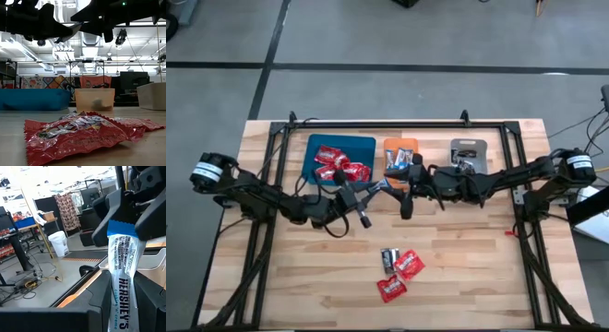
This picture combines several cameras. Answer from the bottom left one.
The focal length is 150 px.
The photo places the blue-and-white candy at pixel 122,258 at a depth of 0.10 m.
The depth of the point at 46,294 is 2.45 m.
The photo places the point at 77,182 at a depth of 4.85 m.
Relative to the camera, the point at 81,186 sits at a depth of 4.86 m.
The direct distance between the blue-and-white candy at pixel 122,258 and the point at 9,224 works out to 3.80 m.
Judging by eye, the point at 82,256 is 3.62 m from the camera.
